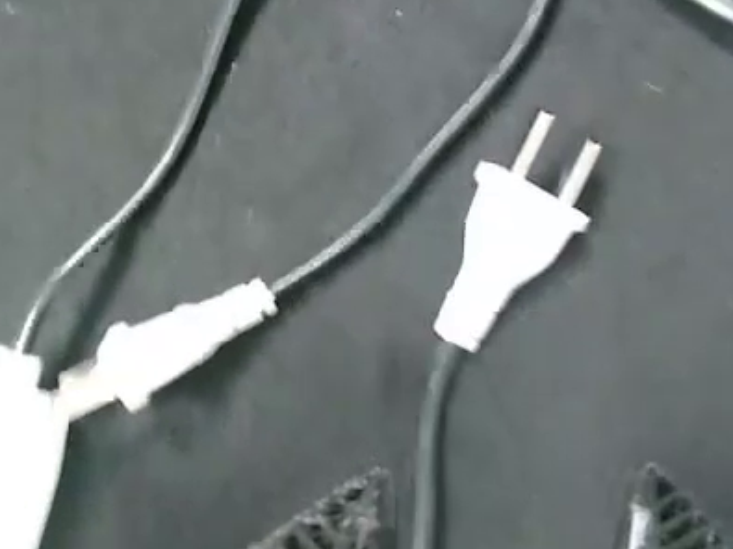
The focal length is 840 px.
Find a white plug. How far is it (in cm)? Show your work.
Pixel: (520, 225)
Opposite edges: (474, 200), (547, 266)
Size in the image = sqrt((547 - 474)^2 + (266 - 200)^2) = 98 px
Real size ≈ 2.3 cm
Depth = focal length * real size / size in the image = 840 * 2.3 / 98 = 19.7 cm
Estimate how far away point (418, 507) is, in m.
0.189
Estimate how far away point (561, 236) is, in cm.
18.9
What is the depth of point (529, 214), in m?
0.189
